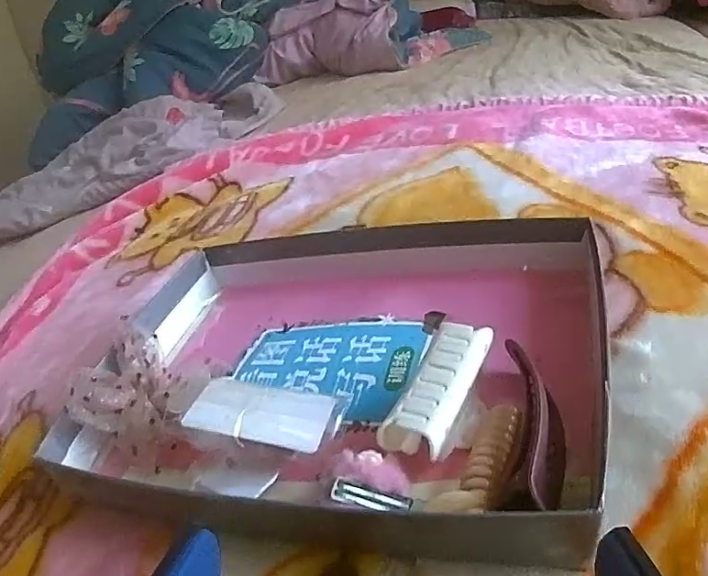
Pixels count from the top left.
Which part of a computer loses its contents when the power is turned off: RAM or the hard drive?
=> RAM
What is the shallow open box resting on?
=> A patterned blanket on a bed
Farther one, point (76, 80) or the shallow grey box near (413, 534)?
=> point (76, 80)
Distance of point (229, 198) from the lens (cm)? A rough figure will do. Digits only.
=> 64
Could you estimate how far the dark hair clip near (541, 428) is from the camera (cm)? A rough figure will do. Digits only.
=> 21
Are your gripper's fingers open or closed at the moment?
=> Open
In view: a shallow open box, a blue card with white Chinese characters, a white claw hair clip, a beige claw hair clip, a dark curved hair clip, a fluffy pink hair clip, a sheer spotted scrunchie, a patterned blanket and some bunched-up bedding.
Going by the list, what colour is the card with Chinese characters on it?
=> Blue
